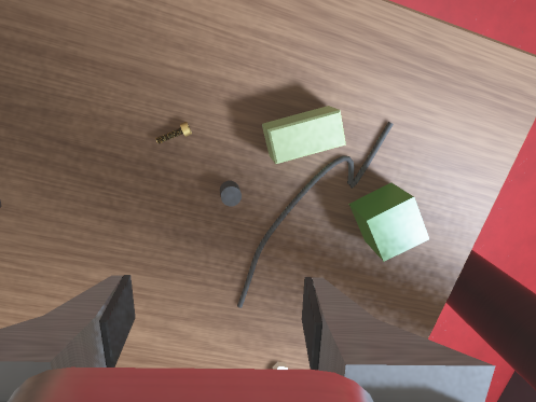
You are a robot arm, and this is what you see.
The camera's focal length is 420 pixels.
What lateral and vertical jog brings the TCP onto the line toward the bolt? -> 0.043 m to the left, then 0.016 m up.
What lateral and vertical jog brings the TCP onto the line toward the block @ (304, 134)? -> 0.046 m to the right, then 0.018 m up.
What lateral and vertical jog brings the TCP onto the line toward point (360, 113)? -> 0.091 m to the right, then 0.025 m up.
